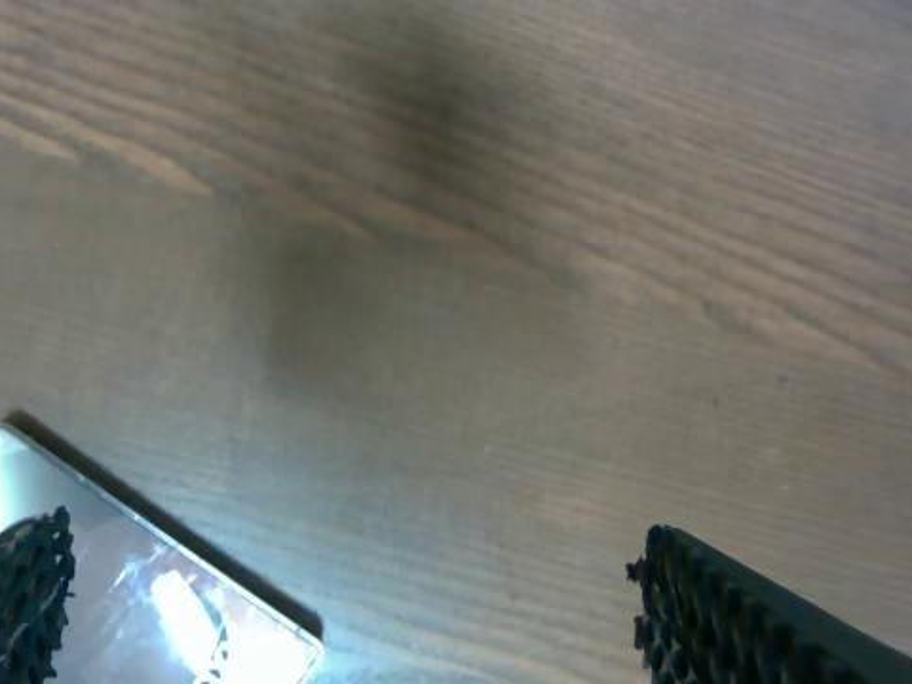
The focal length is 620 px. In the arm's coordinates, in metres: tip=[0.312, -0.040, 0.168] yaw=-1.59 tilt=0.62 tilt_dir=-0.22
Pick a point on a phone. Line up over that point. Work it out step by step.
Phone: at (170, 626)
Spot straight below the gripper: (308, 479)
Error right in the picture ≈ -0.055 m
Error up in the picture ≈ -0.058 m
Picture right, in the arm's axes = (cos(yaw), sin(yaw)) = (cos(-1.59), sin(-1.59)) = (-0.019, -1.000)
Picture up, in the arm's axes = (-sin(yaw), cos(yaw)) = (1.000, -0.019)
Move = error right × picture right + error up × picture up = -0.055 × (-0.019, -1.000) + (-0.058) × (1.000, -0.019) = (-0.057, 0.056) m
Target = tip + move = (0.312, -0.040) + (-0.057, 0.056) = (0.255, 0.016) m
Length of the move = √((-0.057)² + 0.056²) = 0.080 m
Already lined up (within 0.02 m)? 0.080 ≥ 0.02, so no
